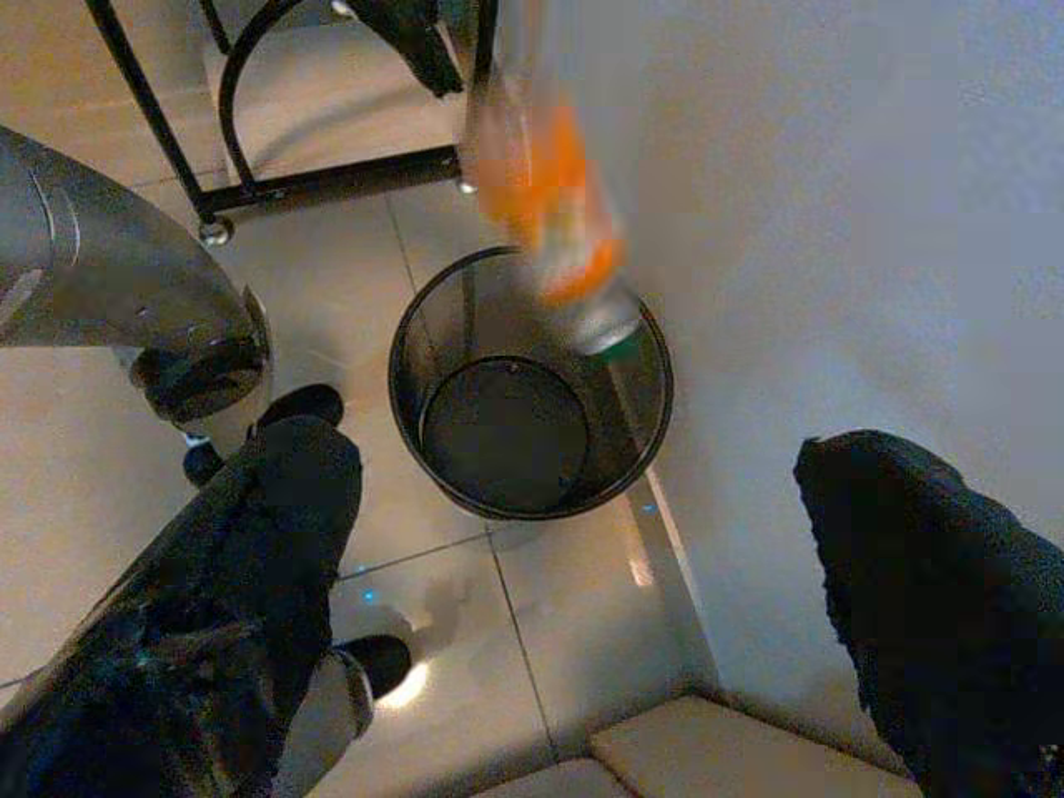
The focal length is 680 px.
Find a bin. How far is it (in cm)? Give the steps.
Location: (416, 341)
Edges: (392, 346), (664, 437)
Apparent span = sqrt((664 - 392)^2 + (437 - 346)^2) = 287 px
Physical span: about 26.7 cm
Distance = focal length * physical span / apparent span = 680 * 26.7 / 287 = 63.3 cm
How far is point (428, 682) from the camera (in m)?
0.708
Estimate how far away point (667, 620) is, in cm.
74.4
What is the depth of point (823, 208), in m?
0.357
